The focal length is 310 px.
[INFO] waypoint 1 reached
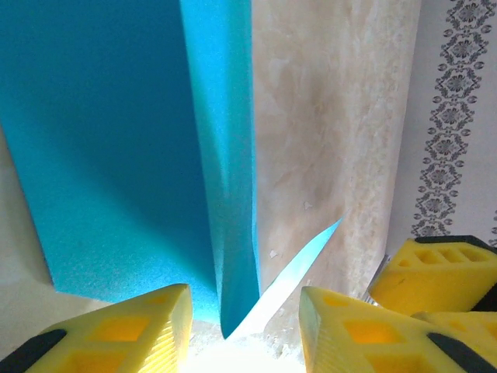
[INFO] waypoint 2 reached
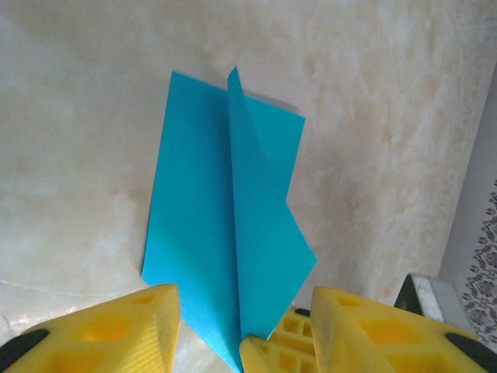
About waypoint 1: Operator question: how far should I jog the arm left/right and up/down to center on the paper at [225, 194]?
Left by 9 mm / up by 11 mm
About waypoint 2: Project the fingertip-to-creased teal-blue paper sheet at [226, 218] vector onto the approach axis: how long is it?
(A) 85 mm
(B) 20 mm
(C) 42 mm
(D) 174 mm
(A) 85 mm
